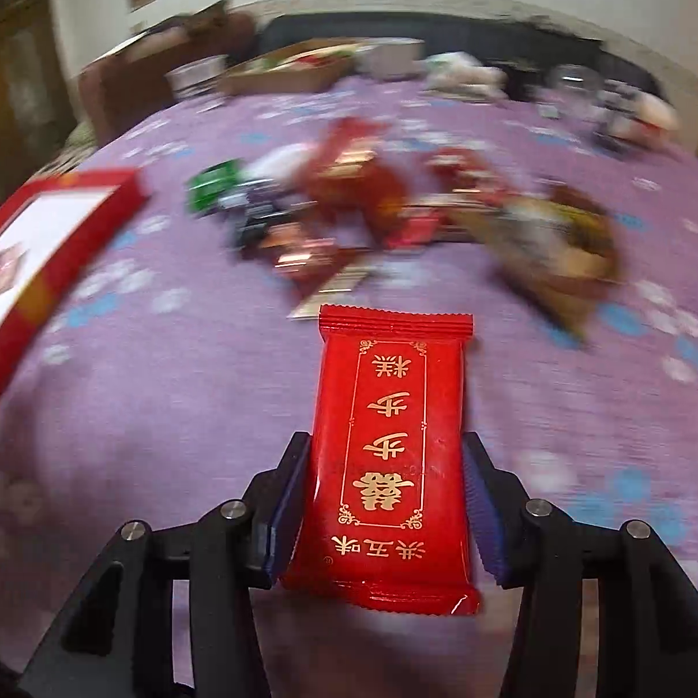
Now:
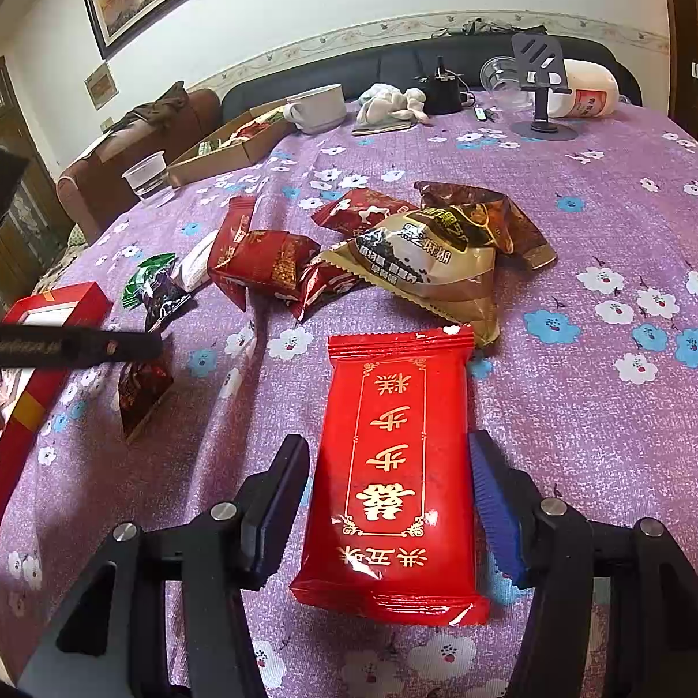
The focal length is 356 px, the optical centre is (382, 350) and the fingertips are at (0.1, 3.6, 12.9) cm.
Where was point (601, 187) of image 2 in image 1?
[655, 215]
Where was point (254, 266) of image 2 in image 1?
[370, 189]
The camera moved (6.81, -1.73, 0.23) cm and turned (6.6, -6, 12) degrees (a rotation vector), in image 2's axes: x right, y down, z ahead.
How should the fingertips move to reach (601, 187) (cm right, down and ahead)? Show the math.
Match in image 1: (655, 215)
Lens distortion: too large to triangulate
Depth: about 22.3 cm
Right of the camera: about 17.5 cm
Down from the camera: about -13.1 cm
Offset = (right, down, depth) - fingertips = (17.5, -13.1, 22.3) - (0.1, 3.6, 12.9) = (17.4, -16.7, 9.4) cm
Between the fingers? no
